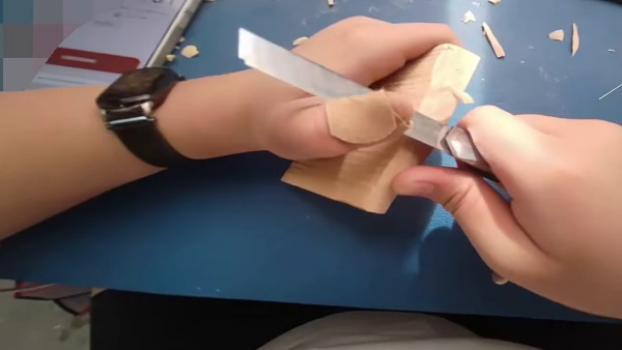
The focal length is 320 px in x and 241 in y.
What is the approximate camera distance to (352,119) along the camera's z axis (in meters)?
0.093

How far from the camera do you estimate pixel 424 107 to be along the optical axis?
0.377 ft

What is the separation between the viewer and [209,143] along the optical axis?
163 mm

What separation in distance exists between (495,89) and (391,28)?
111mm

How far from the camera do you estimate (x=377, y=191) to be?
4.69 inches

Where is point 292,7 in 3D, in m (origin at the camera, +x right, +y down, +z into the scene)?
(-0.018, -0.158, 0.223)

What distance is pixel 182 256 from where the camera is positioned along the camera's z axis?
218mm

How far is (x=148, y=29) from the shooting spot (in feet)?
0.739

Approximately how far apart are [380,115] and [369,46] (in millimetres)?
55

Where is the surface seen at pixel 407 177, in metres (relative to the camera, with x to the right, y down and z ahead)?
(0.033, 0.002, 0.114)

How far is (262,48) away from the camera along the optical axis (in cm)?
10.4

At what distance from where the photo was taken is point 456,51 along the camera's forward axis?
0.386 feet

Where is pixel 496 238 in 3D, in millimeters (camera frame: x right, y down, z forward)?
(62, 31, 106)

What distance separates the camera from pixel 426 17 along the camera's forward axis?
0.201m
